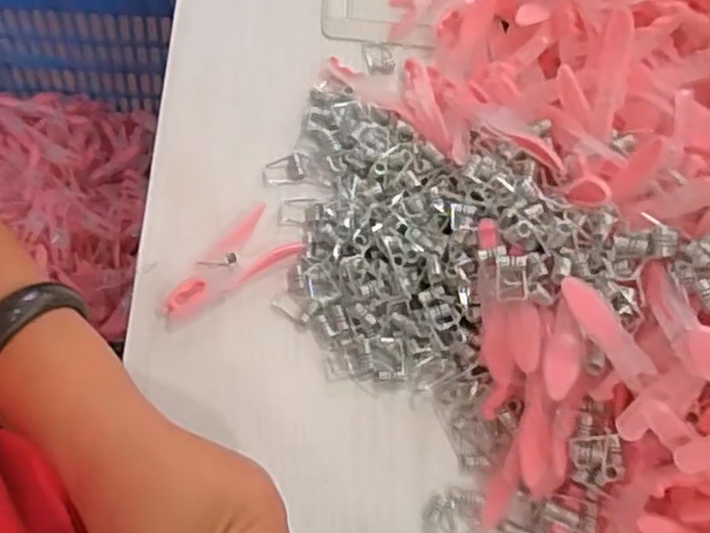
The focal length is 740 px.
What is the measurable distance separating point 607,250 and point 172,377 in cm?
21.7

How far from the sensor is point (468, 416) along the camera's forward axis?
1.244 feet

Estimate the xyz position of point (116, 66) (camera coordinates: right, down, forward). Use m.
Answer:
(-0.337, -0.282, 1.006)

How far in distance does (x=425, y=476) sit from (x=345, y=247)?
12.2 centimetres

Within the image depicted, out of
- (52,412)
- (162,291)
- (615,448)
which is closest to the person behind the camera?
(52,412)

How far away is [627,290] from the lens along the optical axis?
0.36m

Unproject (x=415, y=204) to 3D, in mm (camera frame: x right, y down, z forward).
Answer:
(30, -33, 404)

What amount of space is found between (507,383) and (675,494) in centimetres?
8.1

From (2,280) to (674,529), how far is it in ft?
0.99

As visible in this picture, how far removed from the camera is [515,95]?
449 mm

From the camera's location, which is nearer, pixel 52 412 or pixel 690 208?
pixel 52 412

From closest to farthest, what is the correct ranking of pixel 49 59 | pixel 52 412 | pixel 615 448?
pixel 52 412 < pixel 615 448 < pixel 49 59

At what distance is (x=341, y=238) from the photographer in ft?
1.31

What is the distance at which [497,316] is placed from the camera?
15.03 inches

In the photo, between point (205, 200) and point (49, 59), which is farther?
point (49, 59)

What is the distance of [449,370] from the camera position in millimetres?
385

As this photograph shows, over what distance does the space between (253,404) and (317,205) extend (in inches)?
4.64

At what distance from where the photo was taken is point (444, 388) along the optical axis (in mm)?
384

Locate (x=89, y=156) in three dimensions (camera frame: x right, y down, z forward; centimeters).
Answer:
(-37.6, -15.6, 100.3)

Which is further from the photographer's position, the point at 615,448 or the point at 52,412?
the point at 615,448

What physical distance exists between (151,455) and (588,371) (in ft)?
0.66

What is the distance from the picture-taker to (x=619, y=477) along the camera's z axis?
34.8cm

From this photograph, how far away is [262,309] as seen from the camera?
0.39 m
